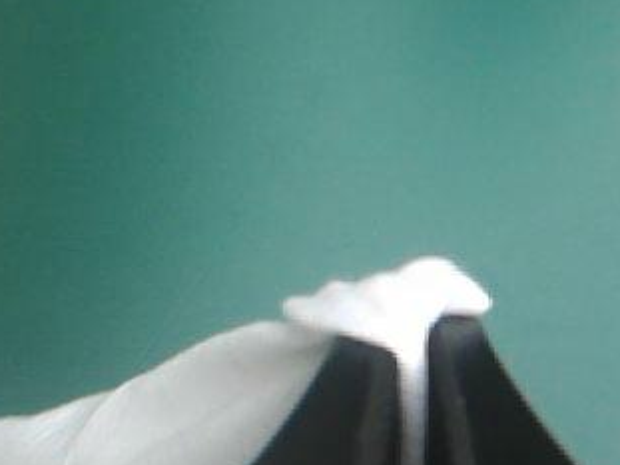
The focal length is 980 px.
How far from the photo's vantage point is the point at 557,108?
0.428 metres

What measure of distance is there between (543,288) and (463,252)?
35 millimetres

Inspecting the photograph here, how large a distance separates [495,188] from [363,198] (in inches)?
2.22

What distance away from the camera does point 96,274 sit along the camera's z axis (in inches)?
16.12

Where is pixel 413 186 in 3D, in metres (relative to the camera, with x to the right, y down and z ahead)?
(0.044, -0.019, 0.417)

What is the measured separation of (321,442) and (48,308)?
331 mm

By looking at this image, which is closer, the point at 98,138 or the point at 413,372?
the point at 413,372

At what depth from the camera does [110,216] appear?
16.49 inches

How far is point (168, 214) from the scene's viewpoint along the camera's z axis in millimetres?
418

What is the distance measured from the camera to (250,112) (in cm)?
43.5

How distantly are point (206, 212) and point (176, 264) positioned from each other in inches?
0.98

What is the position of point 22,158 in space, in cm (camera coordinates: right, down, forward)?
(-12.1, -3.2, 43.1)

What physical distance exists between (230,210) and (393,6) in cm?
12.5

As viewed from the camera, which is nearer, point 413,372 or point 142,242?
point 413,372

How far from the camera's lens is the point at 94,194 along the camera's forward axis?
0.423m

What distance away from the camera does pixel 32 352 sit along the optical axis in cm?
39.8

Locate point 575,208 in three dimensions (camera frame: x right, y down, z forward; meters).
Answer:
(0.112, -0.010, 0.409)

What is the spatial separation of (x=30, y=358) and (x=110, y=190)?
7.4 cm

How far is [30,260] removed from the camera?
0.413 metres

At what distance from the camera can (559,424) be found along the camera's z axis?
37.7 cm

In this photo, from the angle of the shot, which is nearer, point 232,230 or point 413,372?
point 413,372
